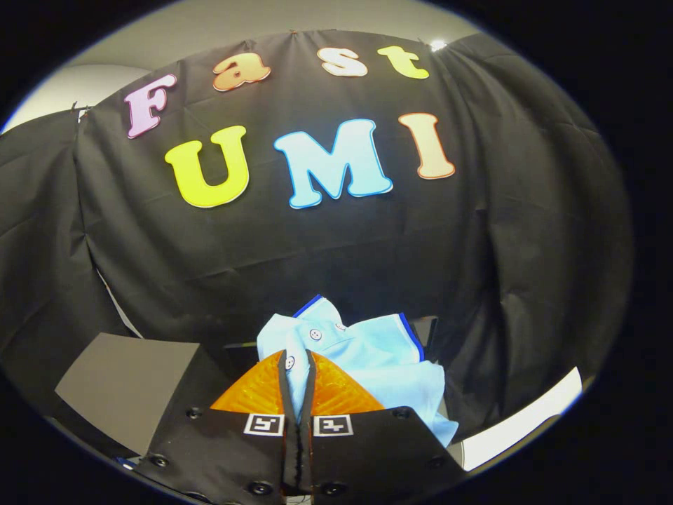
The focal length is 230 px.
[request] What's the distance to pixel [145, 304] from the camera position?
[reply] About 66.0cm
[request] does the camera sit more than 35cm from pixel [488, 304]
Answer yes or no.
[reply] Yes
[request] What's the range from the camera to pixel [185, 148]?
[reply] About 59.8cm
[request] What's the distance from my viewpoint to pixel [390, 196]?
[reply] About 73.9cm
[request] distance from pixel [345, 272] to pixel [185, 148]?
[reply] About 80.9cm
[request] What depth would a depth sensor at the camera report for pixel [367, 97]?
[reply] About 60.2cm
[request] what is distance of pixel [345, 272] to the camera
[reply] About 83.3cm
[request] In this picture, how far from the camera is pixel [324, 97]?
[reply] About 59.9cm
